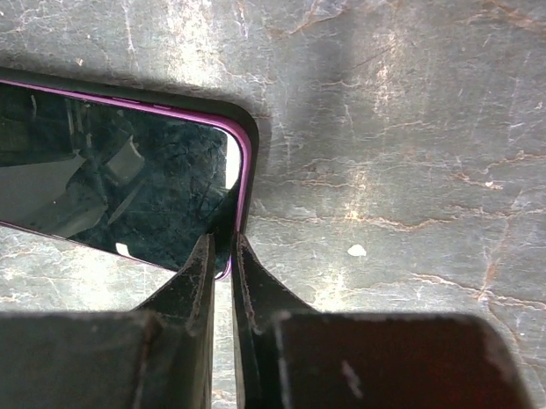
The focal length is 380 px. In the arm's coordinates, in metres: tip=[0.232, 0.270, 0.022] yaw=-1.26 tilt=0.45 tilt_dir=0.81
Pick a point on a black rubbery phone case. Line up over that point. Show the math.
Black rubbery phone case: at (205, 105)
Going straight down, the gripper lands at: (233, 217)
Gap right in the image ≈ -0.009 m
Gap up in the image ≈ 0.051 m
Image right, in the arm's axes = (cos(yaw), sin(yaw)) = (cos(-1.26), sin(-1.26)) = (0.306, -0.952)
Image up, in the arm's axes = (-sin(yaw), cos(yaw)) = (0.952, 0.306)
Move = gap right × image right + gap up × image up = -0.009 × (0.306, -0.952) + 0.051 × (0.952, 0.306) = (0.046, 0.024) m
Goal = tip + move = (0.232, 0.270) + (0.046, 0.024) = (0.278, 0.294) m
Distance to move = √(0.046² + 0.024²) = 0.052 m
Already lined up (within 0.02 m)? 0.052 ≥ 0.02, so no
